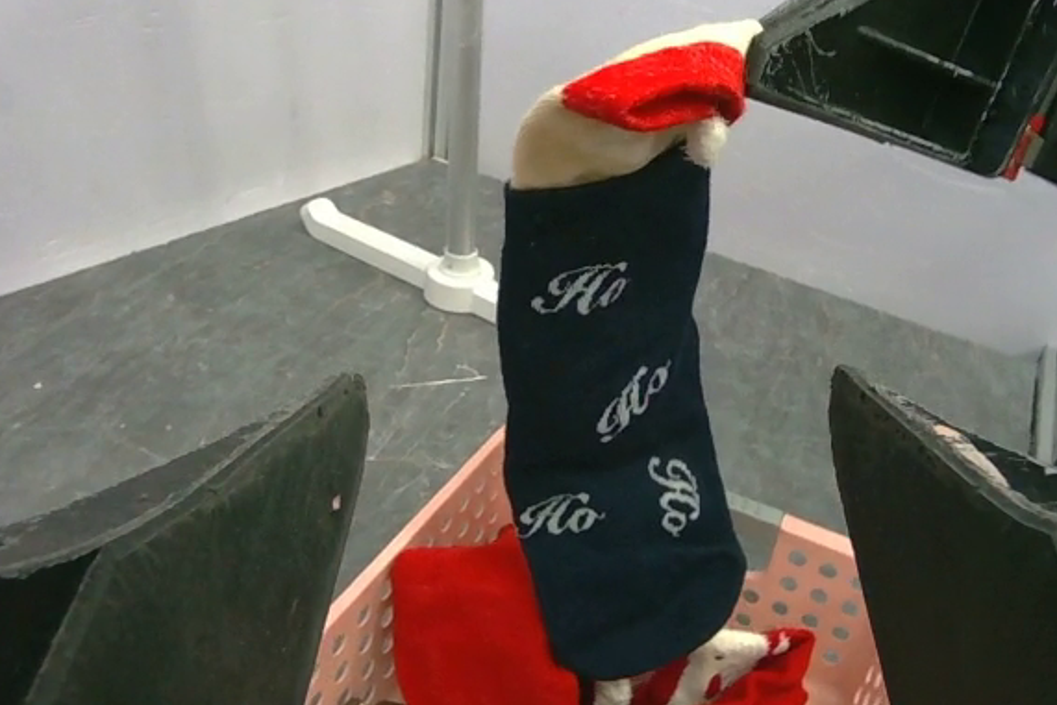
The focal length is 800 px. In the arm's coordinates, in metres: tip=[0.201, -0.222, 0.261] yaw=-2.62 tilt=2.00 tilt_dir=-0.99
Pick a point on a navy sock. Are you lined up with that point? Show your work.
Navy sock: at (613, 467)
Spot straight below the gripper: below the image
Error right in the image: about 0.015 m
Error up in the image: about 0.091 m
Image right, in the arm's axes = (cos(yaw), sin(yaw)) = (cos(-2.62), sin(-2.62)) = (-0.867, -0.498)
Image up, in the arm's axes = (-sin(yaw), cos(yaw)) = (0.498, -0.867)
Move = error right * image right + error up * image up = 0.015 * (-0.867, -0.498) + 0.091 * (0.498, -0.867) = (0.032, -0.086) m
New position = tip + move = (0.201, -0.222) + (0.032, -0.086) = (0.233, -0.308) m
Distance to move = sqrt(0.032^2 + (-0.086)^2) = 0.092 m
Lined up (within 0.02 m)? 0.092 >= 0.02, so no
